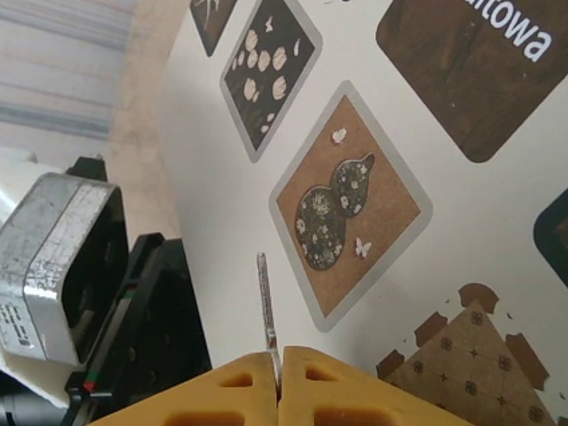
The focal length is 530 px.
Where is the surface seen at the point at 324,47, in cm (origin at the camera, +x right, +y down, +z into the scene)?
(0.9, -3.9, 12.3)

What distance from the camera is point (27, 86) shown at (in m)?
0.615

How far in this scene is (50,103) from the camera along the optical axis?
634 millimetres

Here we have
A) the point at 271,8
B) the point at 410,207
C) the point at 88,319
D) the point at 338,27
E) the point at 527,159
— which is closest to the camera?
the point at 527,159

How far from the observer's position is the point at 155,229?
0.442 meters

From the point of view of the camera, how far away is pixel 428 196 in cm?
9.2

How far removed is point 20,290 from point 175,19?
37.7cm

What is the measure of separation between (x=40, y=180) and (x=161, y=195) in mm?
287

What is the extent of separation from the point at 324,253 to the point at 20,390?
15.0 centimetres

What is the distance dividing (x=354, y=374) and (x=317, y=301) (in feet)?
0.126

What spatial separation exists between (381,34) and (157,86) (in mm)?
409

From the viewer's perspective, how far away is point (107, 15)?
63.1cm

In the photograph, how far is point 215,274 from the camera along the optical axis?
6.71 inches

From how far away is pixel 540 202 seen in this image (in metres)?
0.072

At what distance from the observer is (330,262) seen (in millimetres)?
117

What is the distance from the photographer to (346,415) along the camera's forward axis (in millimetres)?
74

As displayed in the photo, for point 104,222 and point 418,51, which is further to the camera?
point 104,222

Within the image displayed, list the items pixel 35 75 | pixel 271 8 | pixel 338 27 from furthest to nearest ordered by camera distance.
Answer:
pixel 35 75 > pixel 271 8 > pixel 338 27

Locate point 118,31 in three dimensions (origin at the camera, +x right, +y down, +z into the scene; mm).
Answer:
(-207, -227, 643)

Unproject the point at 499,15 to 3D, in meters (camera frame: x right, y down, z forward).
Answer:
(0.033, -0.031, 0.080)

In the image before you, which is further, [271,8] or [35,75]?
[35,75]

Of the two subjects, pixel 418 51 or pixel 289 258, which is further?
pixel 289 258
